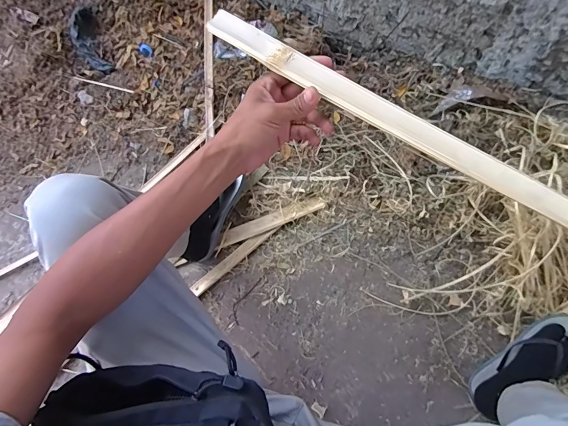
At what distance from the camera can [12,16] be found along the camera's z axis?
3.596 feet

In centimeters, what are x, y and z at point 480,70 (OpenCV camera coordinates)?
(48.5, -35.2, 91.0)

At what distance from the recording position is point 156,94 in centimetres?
103.0

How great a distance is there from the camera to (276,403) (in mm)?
490

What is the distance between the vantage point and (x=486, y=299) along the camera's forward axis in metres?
0.800

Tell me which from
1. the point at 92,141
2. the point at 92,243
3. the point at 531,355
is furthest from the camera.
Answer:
the point at 92,141

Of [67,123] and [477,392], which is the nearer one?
[477,392]

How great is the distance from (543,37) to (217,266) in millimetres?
863

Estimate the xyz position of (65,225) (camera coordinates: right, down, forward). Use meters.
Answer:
(-0.250, 0.015, 0.421)

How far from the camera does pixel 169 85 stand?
1023 millimetres

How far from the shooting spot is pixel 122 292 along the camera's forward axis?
391mm

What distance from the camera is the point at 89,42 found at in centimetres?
107.7

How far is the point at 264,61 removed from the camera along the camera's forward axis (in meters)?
0.393

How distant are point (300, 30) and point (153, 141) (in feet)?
1.685

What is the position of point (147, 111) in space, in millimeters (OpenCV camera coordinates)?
(-384, -285, 1031)

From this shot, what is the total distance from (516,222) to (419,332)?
31.2cm

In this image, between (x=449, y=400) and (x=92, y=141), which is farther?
(x=92, y=141)

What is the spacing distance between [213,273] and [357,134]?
49.9cm

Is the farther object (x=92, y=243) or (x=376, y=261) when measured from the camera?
(x=376, y=261)

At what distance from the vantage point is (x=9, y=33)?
111.8 cm

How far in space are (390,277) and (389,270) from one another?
0.017 metres

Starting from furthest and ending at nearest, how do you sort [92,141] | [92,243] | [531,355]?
[92,141] → [531,355] → [92,243]

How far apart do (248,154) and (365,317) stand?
58.3 centimetres
